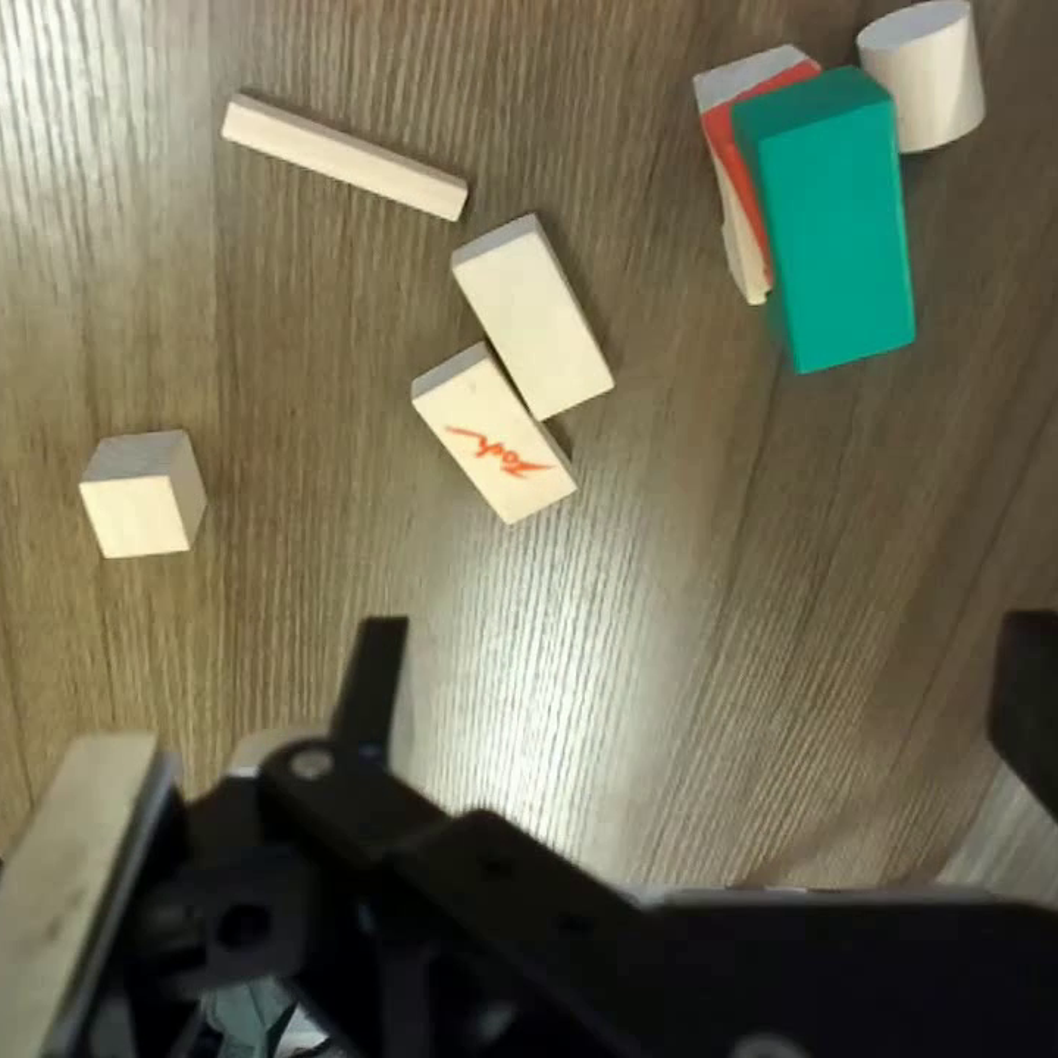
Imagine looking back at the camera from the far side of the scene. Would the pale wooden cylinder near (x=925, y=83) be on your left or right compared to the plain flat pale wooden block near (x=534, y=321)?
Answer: Left
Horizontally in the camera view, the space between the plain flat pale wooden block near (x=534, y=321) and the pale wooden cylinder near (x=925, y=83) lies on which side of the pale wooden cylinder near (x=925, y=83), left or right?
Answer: Left
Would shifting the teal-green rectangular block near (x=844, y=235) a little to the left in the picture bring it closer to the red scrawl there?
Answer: Yes
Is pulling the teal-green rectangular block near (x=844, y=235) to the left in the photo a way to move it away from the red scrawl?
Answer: No
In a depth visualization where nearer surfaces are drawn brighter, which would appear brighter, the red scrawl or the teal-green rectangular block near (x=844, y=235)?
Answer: The teal-green rectangular block
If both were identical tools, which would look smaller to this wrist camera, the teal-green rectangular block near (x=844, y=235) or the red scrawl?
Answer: The red scrawl
